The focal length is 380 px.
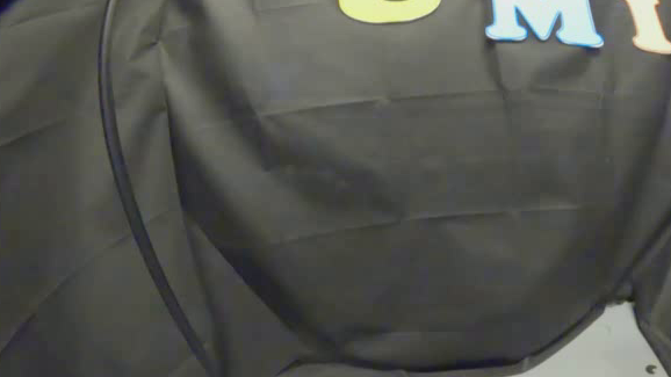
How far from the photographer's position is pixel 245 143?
1.024m

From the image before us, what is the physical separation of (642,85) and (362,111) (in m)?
0.799

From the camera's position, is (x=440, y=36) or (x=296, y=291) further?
(x=296, y=291)

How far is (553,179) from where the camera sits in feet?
2.932

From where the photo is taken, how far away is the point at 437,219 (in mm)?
990

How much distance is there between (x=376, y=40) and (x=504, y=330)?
108.6 centimetres

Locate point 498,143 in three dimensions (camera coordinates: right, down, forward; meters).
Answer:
(0.414, -0.152, 0.909)

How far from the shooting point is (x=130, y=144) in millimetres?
912

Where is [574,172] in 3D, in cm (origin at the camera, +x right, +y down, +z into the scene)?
(63.8, -8.6, 87.3)

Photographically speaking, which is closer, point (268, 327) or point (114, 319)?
point (114, 319)

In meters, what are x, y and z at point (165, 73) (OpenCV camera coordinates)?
(-0.521, -0.417, 0.984)

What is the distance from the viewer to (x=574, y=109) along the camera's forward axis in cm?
83.4

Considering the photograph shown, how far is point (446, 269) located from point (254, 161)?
0.656 metres

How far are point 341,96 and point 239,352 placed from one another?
0.966m

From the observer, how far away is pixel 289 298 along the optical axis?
1.146 m

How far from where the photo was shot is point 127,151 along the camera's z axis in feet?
2.959

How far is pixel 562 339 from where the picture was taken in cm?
103.8

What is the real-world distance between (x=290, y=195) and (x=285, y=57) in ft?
1.437

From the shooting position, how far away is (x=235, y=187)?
41.69 inches

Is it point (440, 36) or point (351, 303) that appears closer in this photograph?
point (440, 36)

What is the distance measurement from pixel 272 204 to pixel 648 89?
1.154m
